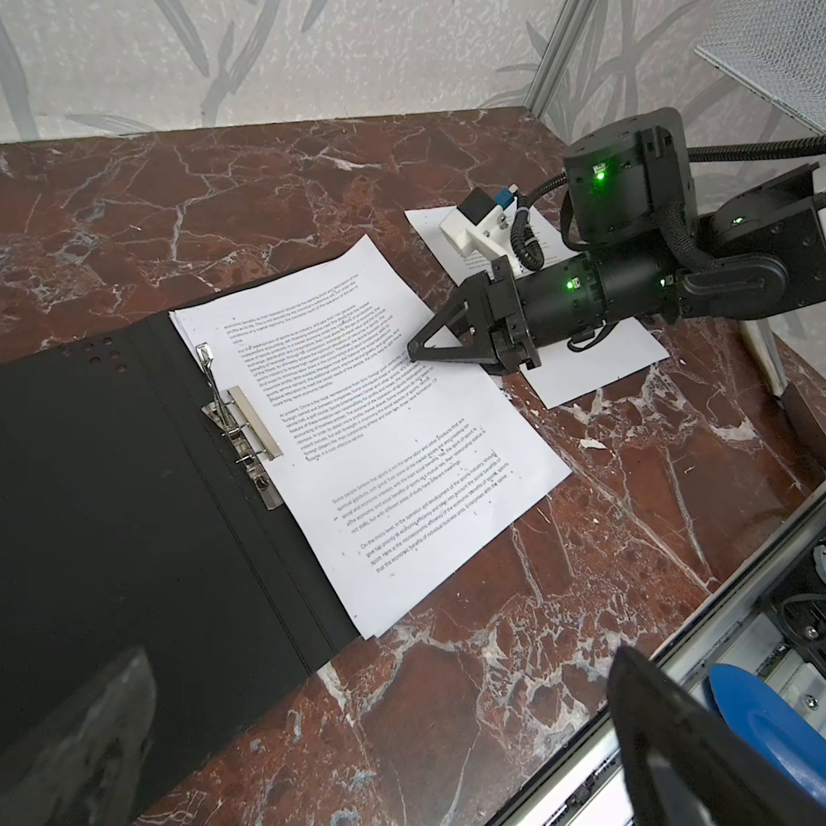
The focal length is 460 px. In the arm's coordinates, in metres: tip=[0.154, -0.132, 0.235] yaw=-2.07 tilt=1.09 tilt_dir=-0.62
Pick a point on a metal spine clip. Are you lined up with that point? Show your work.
Metal spine clip: pixel (236, 417)
Going straight down, the gripper lands at: (286, 734)
Offset right in the picture: about -0.060 m
Offset up in the picture: about 0.202 m
Picture right, in the arm's axes = (cos(yaw), sin(yaw)) = (cos(-2.07), sin(-2.07)) = (-0.479, -0.878)
Picture up, in the arm's axes = (-sin(yaw), cos(yaw)) = (0.878, -0.479)
Move = offset right * picture right + offset up * picture up = -0.060 * (-0.479, -0.878) + 0.202 * (0.878, -0.479) = (0.206, -0.044) m
Target = tip + move = (0.154, -0.132) + (0.206, -0.044) = (0.360, -0.176) m
Distance to move = sqrt(0.206^2 + (-0.044)^2) = 0.211 m
Lined up (within 0.02 m)? 0.211 >= 0.02, so no
